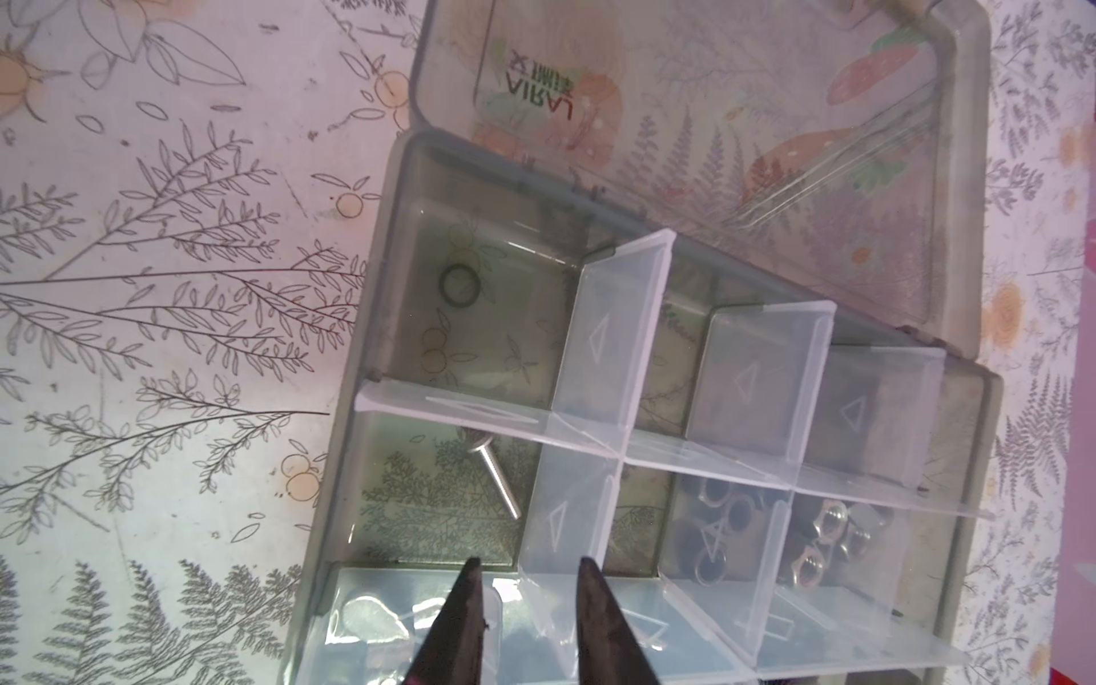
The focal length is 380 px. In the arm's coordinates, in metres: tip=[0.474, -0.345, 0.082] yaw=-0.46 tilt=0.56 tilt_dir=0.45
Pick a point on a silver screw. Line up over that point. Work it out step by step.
Silver screw: pixel (481, 446)
Spot straight below the gripper: (482, 487)
Offset right in the picture ≈ 0.000 m
Offset up in the picture ≈ 0.016 m
Picture right, in the arm's axes = (cos(yaw), sin(yaw)) = (cos(-0.46), sin(-0.46)) = (0.896, -0.444)
Picture up, in the arm's axes = (-sin(yaw), cos(yaw)) = (0.444, 0.896)
Move = offset right × picture right + offset up × picture up = 0.000 × (0.896, -0.444) + 0.016 × (0.444, 0.896) = (0.007, 0.014) m
New position = tip + move = (0.474, -0.345) + (0.007, 0.014) = (0.481, -0.331) m
Length of the move = √(0.007² + 0.014²) = 0.016 m
Lined up before moving (within 0.02 m)? 0.016 < 0.02, so yes
